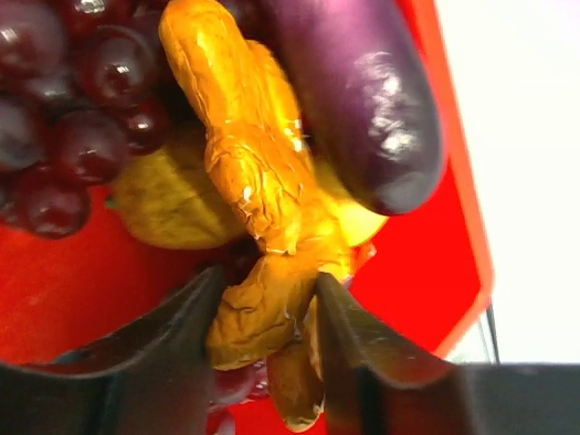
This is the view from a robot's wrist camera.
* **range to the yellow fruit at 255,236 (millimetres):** 126
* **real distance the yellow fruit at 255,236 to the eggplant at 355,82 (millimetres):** 57
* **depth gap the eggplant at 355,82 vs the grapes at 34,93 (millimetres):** 27
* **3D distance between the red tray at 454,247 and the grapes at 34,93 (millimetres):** 199
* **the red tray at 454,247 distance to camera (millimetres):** 228
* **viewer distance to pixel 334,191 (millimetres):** 166
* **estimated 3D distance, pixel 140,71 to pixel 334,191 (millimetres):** 83
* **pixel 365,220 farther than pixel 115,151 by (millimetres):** 62
